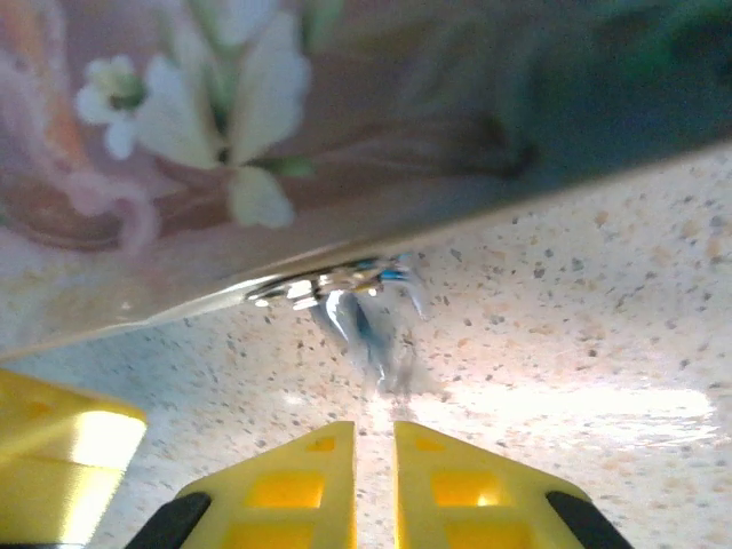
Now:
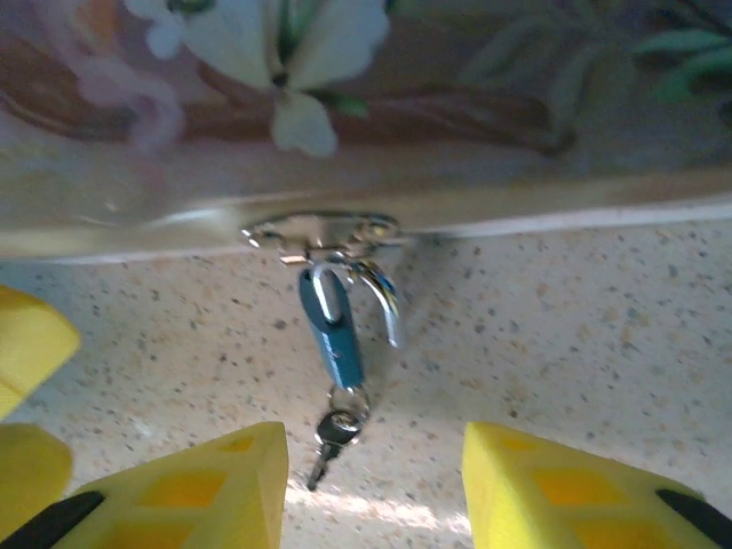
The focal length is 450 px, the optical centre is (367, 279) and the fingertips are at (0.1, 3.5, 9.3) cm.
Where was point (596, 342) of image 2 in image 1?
[677, 263]
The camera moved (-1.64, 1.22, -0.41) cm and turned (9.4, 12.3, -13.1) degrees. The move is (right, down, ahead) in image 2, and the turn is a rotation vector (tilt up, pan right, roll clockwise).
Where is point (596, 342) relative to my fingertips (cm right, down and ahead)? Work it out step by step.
Match in image 1: (677, 263)
Lens distortion: small
With the camera's turn undone = (677, 263) rotated by (-9.4, -12.3, 13.1) degrees = (544, 389)
Shift in x = 544 − 596 = -52 px
Pixels from centre = 544 − 367 = 177 px
Depth = (focal length × move right − pixels from centre × move ahead) ÷ shift = (450 × (-1.64) − 177 × (-0.41)) ÷ (-52) = (-738 − (-72.57)) ÷ (-52) = -665.43 ÷ (-52) = 12.8 cm
Right of the camera = (x − centre x) × depth ÷ focal length = (596 − 367) × 12.8 ÷ 450 = 6.5 cm
Down from the camera = (y − centre y) × depth ÷ focal length = (342 − 279) × 12.8 ÷ 450 = 1.8 cm
Offset = (right, down, depth) − fingertips = (6.5, 1.8, 12.8) − (0.1, 3.5, 9.3) = (6.4, -1.7, 3.5) cm
Between the fingers? no
